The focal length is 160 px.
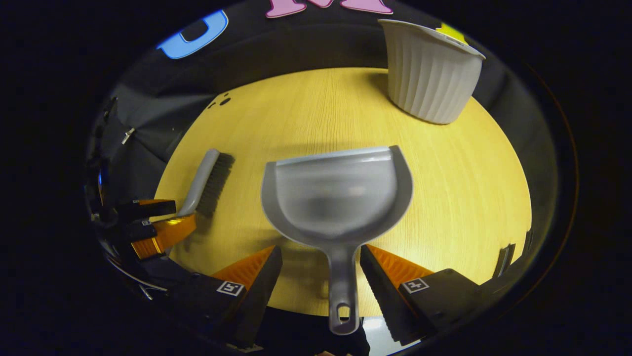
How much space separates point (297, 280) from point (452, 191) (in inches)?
11.53

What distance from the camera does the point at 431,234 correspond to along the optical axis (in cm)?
17.7

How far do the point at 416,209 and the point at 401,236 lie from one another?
0.170 ft

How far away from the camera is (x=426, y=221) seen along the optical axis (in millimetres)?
187

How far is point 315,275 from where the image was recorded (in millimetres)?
184

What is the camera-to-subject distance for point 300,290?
17.5 centimetres

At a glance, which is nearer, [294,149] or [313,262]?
[313,262]

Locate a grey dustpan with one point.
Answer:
[338,193]

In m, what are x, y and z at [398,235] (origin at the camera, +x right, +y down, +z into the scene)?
(0.114, 0.084, 0.189)

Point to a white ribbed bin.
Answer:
[429,73]

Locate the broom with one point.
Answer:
[207,180]

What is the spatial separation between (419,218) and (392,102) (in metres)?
0.304

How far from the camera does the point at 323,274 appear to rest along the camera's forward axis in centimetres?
18.3

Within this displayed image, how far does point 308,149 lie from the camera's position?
0.922 feet

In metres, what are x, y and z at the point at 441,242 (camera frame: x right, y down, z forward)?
(0.187, 0.102, 0.167)

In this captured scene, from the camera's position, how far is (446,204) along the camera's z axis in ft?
0.621

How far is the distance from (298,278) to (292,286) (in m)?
0.019

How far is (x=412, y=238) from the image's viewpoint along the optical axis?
0.182m
